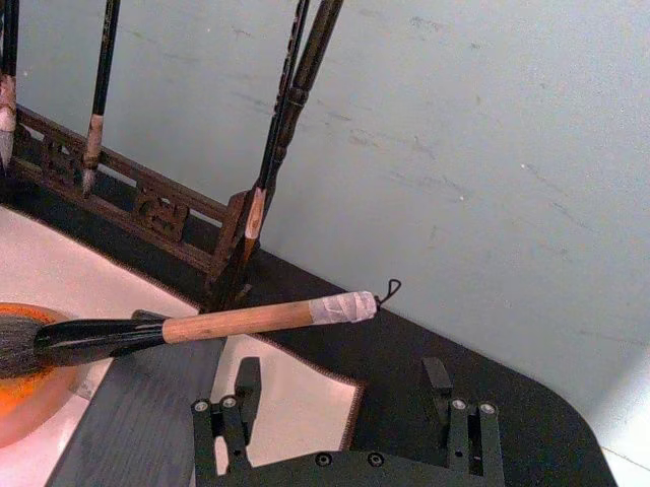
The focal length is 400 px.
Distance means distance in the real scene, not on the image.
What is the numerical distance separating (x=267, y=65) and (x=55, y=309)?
30.6 centimetres

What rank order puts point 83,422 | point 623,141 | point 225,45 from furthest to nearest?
point 225,45
point 623,141
point 83,422

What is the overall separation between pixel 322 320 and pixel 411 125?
0.883 ft

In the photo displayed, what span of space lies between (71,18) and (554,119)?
0.54 meters

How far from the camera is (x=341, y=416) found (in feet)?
1.02

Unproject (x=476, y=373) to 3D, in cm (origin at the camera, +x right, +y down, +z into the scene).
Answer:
(16.4, 13.9, 42.4)

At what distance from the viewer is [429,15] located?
14.40 inches

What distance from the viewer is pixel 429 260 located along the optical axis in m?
0.45

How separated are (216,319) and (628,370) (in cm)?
46.0

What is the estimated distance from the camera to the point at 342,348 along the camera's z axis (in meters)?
0.39

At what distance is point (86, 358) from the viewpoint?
0.749 ft

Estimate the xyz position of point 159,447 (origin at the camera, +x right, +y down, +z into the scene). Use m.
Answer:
(-0.084, 0.106, 0.206)

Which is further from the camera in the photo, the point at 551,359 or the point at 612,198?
the point at 551,359

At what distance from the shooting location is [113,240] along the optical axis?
396 millimetres

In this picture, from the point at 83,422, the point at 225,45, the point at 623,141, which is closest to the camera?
the point at 83,422

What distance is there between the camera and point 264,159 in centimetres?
27.2

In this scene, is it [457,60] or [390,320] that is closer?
[457,60]

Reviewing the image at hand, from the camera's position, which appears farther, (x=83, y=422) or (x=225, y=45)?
(x=225, y=45)

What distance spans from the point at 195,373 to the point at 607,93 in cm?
40.6

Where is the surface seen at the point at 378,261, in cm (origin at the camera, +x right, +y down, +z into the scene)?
(6.5, 2.0, 46.7)

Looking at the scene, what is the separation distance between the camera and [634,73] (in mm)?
339

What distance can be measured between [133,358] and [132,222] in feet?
0.45

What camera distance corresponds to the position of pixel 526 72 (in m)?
0.36
